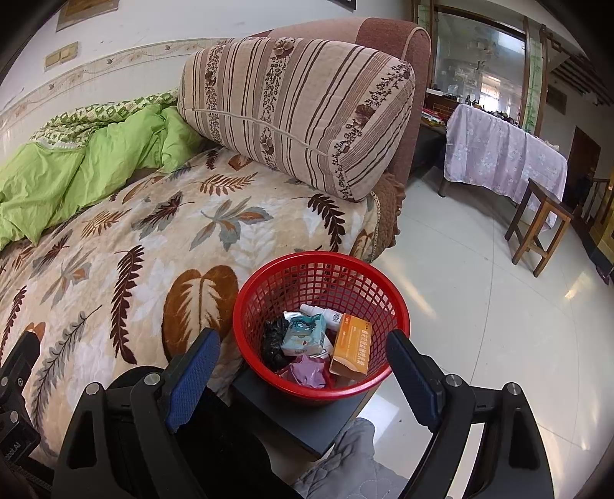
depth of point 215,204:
0.463 meters
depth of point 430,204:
1.413 meters
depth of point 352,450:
0.247 meters
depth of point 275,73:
0.395 meters
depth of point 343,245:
0.452 meters
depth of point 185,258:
0.331 meters
